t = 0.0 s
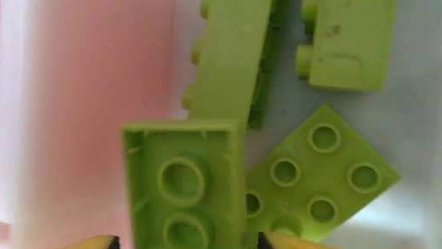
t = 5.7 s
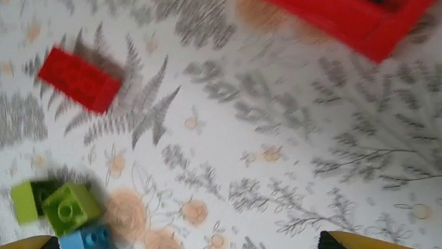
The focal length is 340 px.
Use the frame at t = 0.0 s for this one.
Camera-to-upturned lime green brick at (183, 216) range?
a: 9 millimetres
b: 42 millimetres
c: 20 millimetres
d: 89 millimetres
d
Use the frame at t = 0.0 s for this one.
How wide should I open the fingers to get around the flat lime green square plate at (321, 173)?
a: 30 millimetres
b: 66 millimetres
a
